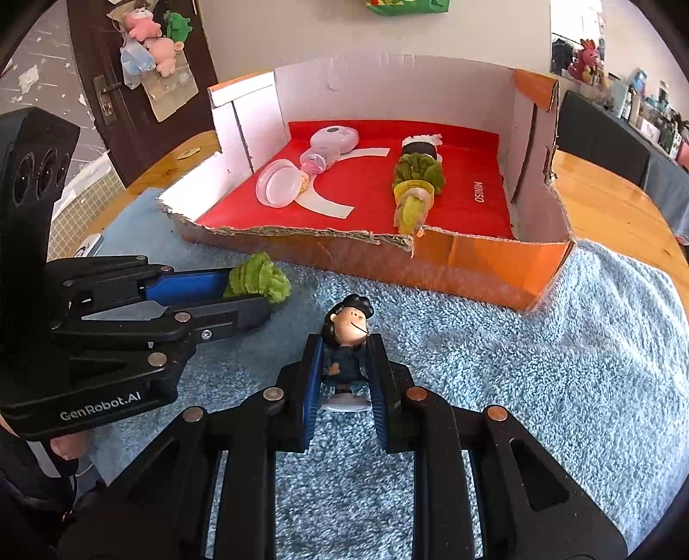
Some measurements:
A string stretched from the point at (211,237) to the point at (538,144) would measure 0.245 meters.
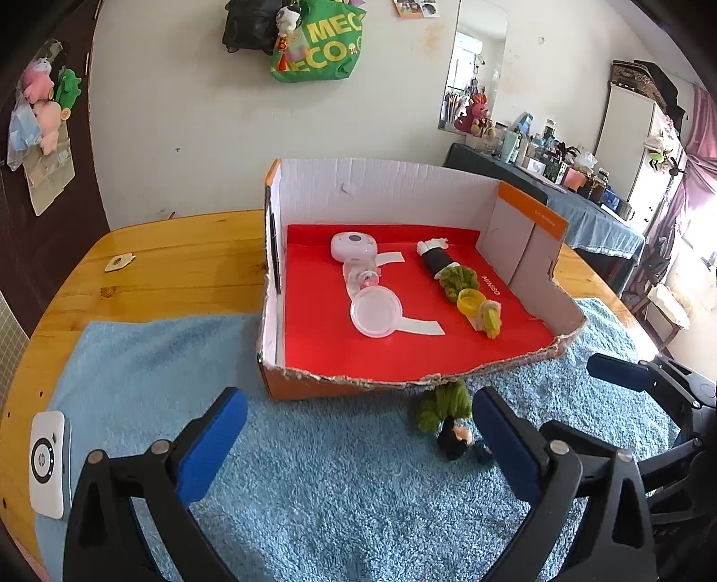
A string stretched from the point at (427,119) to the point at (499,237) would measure 1.111 meters.
